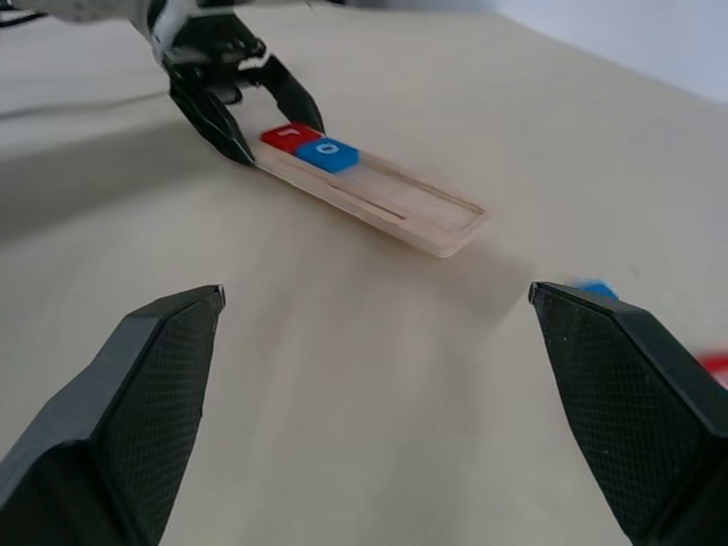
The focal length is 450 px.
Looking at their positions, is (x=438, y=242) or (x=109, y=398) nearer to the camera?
(x=109, y=398)

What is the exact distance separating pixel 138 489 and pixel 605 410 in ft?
0.242

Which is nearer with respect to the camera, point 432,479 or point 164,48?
point 432,479

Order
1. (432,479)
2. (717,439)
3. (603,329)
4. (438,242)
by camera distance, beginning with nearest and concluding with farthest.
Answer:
(717,439), (603,329), (432,479), (438,242)

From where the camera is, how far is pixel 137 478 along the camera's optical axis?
0.062 m

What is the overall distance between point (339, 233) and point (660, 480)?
23.2 centimetres

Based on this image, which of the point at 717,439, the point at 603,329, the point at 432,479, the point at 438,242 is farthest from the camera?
the point at 438,242

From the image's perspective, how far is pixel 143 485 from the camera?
0.064 m

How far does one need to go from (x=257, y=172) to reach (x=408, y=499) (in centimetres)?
25.5

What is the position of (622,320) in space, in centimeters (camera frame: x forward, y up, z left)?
(7.3, -0.8, -4.3)

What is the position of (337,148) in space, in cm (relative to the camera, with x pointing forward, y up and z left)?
(31.9, 8.8, 1.4)

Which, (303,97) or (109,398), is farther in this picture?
(303,97)

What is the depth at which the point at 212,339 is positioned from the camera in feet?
0.314

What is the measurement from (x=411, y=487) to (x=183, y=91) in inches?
11.09

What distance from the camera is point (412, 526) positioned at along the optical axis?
156 mm

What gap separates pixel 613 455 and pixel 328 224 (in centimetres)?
23.3

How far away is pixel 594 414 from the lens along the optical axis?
7.7cm

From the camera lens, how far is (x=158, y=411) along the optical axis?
0.068 metres

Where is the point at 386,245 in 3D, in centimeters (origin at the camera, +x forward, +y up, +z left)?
(27.6, 1.7, -1.8)

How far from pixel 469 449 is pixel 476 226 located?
140mm

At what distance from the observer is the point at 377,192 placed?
294 millimetres

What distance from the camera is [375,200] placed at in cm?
28.4

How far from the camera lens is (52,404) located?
0.058 m
